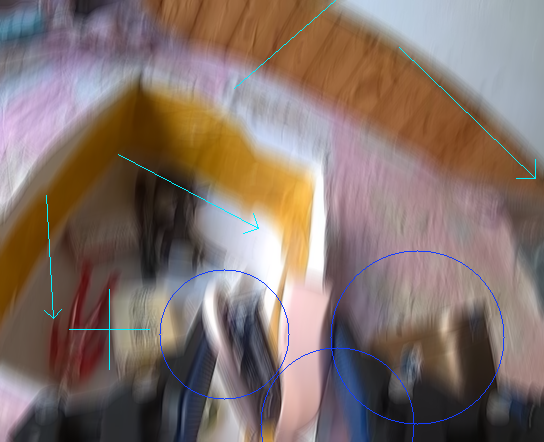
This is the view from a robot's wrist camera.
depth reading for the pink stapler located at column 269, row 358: 0.103 m
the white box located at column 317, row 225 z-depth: 0.296 m
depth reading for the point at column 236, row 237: 0.398 m
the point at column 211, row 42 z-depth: 0.665 m
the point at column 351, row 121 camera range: 0.747 m
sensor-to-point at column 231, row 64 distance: 0.680 m
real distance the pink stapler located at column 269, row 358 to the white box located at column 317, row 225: 0.202 m
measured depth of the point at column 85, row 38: 0.494 m
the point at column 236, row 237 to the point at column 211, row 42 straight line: 0.504 m
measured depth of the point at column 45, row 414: 0.059 m
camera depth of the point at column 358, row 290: 0.431 m
